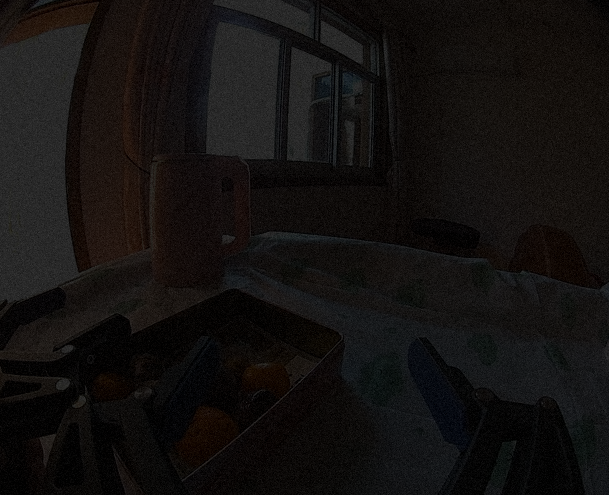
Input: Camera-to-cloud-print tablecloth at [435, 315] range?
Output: 30.5cm.
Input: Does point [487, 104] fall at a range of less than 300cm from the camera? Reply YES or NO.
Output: YES.
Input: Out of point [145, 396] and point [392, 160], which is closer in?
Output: Point [145, 396].
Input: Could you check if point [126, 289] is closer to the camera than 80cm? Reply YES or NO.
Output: YES.
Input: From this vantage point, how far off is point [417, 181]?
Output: 231.2cm.
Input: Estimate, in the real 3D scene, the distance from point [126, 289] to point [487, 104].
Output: 275.8cm.
